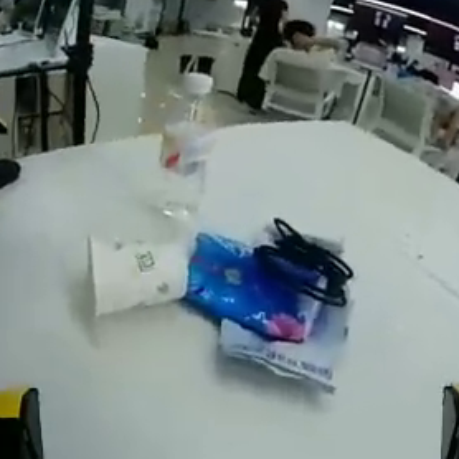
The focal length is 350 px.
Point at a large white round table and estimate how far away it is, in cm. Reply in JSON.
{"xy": [383, 423], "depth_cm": 25.3}
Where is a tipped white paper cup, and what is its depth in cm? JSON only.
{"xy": [132, 276], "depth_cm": 27.2}
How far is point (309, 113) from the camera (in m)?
2.688
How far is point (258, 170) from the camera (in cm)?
61.0
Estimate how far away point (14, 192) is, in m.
0.405
